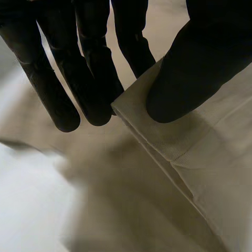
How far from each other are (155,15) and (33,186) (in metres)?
0.390

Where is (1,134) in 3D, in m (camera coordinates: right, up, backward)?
(-0.239, -0.016, -0.388)

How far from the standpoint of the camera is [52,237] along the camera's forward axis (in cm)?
23.8

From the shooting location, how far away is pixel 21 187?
0.286 meters

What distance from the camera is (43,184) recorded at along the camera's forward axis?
0.925 feet

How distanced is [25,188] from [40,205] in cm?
3.9

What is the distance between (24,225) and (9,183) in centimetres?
7.4

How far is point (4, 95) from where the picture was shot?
509mm

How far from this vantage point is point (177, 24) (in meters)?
0.374

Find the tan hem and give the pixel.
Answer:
(164,136)

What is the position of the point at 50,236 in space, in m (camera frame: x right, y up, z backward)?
(-0.090, -0.131, -0.239)

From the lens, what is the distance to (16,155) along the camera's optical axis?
0.330 m

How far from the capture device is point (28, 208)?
264mm

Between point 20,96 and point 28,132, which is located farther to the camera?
point 20,96

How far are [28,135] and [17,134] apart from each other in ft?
0.087

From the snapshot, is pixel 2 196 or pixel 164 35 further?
pixel 164 35

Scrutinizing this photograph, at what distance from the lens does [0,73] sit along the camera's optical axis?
0.678 m
